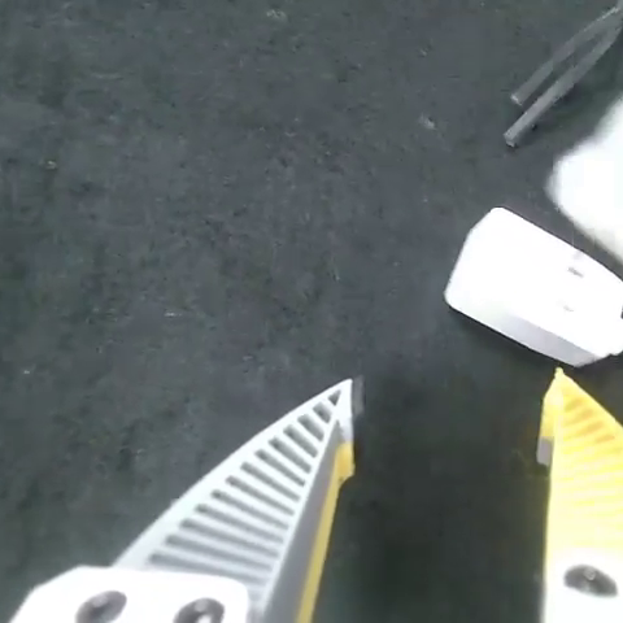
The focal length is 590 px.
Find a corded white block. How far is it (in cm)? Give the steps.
Position in the image: (537, 287)
Endpoints: (519, 342), (571, 246)
Size in the image = √((571 − 519)² + (342 − 246)²) = 109 px
Physical size ≈ 3.3 cm
Distance = focal length × physical size ÷ size in the image = 590 × 3.3 ÷ 109 = 17.9 cm
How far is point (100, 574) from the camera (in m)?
0.07
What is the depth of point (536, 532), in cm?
16.8
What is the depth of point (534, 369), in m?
0.18
